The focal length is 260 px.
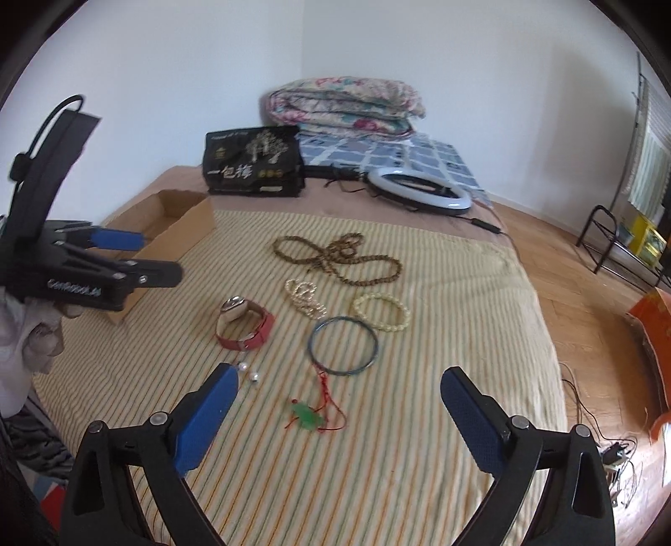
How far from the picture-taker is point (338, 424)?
199 millimetres

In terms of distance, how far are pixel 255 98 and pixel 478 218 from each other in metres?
1.13

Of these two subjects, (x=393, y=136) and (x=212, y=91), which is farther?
(x=393, y=136)

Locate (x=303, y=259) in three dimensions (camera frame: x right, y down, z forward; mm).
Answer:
(-46, -43, 347)

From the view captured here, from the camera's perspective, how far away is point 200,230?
372 mm

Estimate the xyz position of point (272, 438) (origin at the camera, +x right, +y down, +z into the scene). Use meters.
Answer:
(-0.054, 0.123, 0.186)

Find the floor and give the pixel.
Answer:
[594, 325]

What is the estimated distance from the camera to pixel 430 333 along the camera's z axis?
272 millimetres

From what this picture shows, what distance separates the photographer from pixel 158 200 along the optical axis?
40.8 centimetres

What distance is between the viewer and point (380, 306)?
0.983 ft

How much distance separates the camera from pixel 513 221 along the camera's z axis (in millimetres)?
1298

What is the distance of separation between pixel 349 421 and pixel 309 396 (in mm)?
43

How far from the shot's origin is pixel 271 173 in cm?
48.0

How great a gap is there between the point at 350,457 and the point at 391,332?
0.455ft

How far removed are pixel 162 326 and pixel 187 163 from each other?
76.3 cm

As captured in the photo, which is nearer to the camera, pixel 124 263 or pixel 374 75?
pixel 124 263

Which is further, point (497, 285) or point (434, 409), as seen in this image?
point (497, 285)

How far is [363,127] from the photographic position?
1020mm
